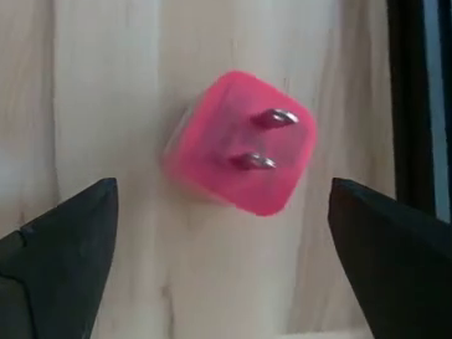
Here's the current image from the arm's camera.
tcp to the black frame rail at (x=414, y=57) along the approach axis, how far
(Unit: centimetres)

6.2 centimetres ahead.

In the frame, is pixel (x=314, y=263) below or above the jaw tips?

Pixel (x=314, y=263) appears below the jaw tips in the frame.

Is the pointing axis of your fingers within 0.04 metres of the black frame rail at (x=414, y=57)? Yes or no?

No.

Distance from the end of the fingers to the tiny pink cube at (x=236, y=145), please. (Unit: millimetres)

It measures 14 millimetres.

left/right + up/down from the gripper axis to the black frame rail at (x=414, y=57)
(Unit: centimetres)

Go 7.5 centimetres right and 2.7 centimetres up.

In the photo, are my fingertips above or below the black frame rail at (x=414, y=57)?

In the photo, the fingertips are below the black frame rail at (x=414, y=57).

